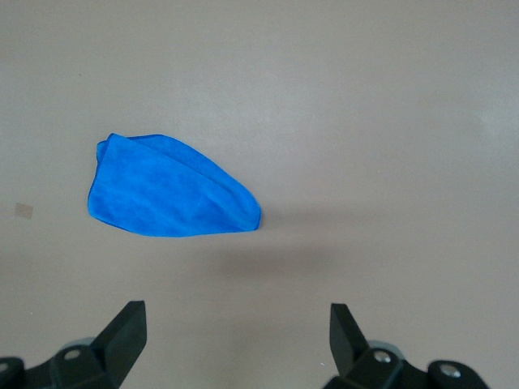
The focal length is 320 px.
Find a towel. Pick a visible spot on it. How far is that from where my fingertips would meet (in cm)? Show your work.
Where the fingertips would meet: at (240, 309), depth: about 16.4 cm
Towel: at (156, 188), depth: about 54.8 cm
Forward = object depth - fingertip depth = 54.8 - 16.4 = 38.4 cm
Right of the fingertips: about -17.4 cm
Down from the fingertips: about -7.3 cm
Total distance = sqrt(forward^2 + right^2 + down^2) = sqrt(38.4^2 + (-17.4)^2 + (-7.3)^2) = 42.8 cm
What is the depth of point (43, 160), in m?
0.551
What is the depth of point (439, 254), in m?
0.591
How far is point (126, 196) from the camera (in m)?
0.549
